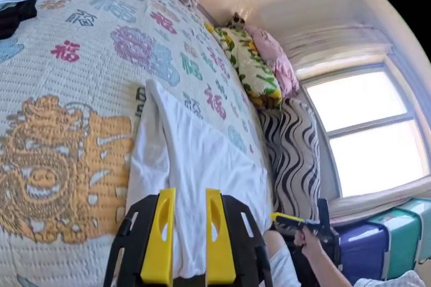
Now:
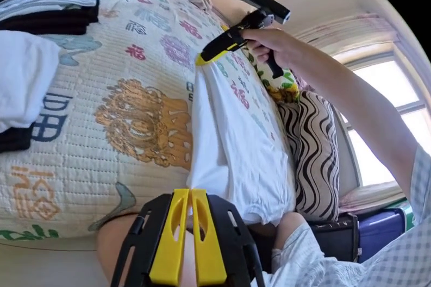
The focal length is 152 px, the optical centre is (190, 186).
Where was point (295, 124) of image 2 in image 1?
[275, 132]
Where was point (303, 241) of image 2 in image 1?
[283, 269]
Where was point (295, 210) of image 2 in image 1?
[273, 226]
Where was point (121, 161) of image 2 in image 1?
[17, 246]
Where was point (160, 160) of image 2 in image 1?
[70, 235]
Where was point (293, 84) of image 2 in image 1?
[276, 90]
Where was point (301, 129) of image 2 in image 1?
[282, 138]
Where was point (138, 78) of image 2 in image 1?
[56, 91]
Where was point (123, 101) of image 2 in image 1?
[25, 136]
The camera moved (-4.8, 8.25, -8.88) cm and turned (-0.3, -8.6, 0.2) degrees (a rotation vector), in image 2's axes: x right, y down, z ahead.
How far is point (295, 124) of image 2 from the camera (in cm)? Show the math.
Same point in image 1: (275, 132)
Lens distortion: too large to triangulate
Depth by eye: about 101.4 cm
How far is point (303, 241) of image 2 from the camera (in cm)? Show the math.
Same point in image 1: (283, 269)
Lens distortion: too large to triangulate
Depth by eye: about 46.1 cm
